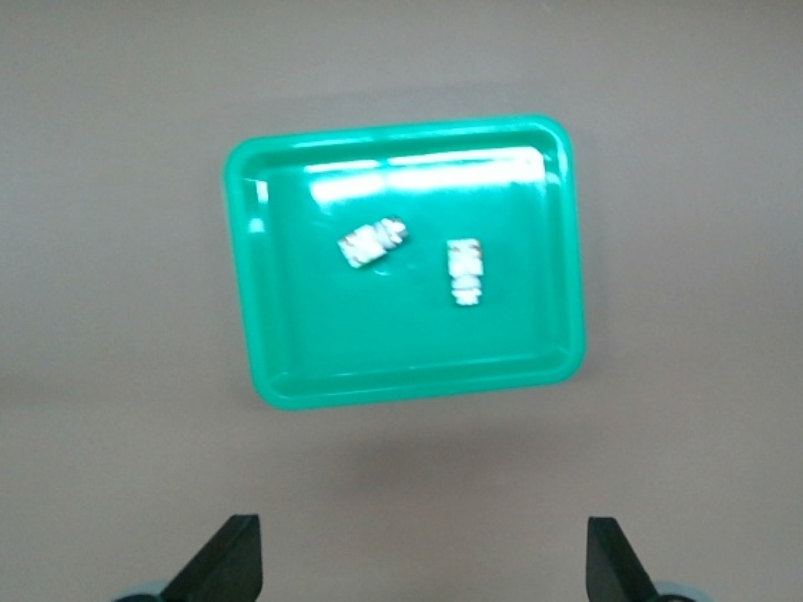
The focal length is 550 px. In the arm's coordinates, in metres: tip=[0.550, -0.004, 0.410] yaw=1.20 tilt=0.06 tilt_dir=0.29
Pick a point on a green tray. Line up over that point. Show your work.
Green tray: at (273, 373)
Going straight down, the gripper lands at: (435, 325)
Error right in the picture ≈ -0.164 m
Error up in the picture ≈ -0.040 m
Picture right, in the arm's axes = (cos(yaw), sin(yaw)) = (cos(1.20), sin(1.20)) = (0.362, 0.932)
Picture up, in the arm's axes = (-sin(yaw), cos(yaw)) = (-0.932, 0.362)
Move = error right × picture right + error up × picture up = -0.164 × (0.362, 0.932) + (-0.040) × (-0.932, 0.362) = (-0.022, -0.167) m
Target = tip + move = (0.550, -0.004) + (-0.022, -0.167) = (0.528, -0.171) m
Length of the move = √((-0.022)² + (-0.167)²) = 0.168 m
Lined up before moving (within 0.02 m)? 0.168 ≥ 0.02, so no
